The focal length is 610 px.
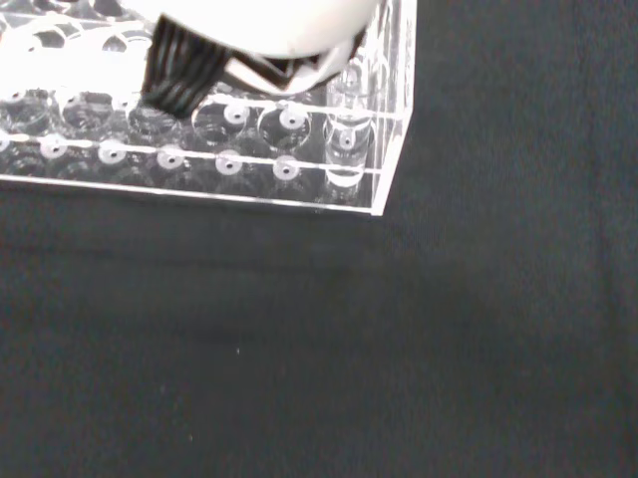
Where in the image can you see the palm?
(258, 30)

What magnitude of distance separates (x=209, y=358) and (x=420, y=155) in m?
0.122

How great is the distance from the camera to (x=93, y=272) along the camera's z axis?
0.778 feet

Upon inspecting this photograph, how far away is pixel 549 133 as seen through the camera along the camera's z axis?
27.0 cm

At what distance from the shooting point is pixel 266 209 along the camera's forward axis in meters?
0.250

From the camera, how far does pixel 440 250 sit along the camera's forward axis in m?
0.247

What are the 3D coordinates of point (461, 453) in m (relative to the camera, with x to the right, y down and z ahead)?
(0.049, 0.076, 0.218)

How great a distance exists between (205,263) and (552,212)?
0.474 feet

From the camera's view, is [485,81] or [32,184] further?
[485,81]

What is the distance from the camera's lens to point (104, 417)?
21.7cm

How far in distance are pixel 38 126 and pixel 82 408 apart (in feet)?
0.379

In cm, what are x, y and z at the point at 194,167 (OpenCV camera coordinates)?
(-5.3, -3.0, 25.2)

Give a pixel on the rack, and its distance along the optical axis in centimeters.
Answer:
[298, 139], 25.5 centimeters

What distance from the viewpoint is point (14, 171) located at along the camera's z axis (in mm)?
250

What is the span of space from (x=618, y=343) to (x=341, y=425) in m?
0.111

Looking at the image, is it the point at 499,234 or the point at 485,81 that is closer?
the point at 499,234

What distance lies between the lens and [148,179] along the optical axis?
0.823ft

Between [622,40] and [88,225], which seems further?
[622,40]

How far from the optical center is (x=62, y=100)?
10.04 inches
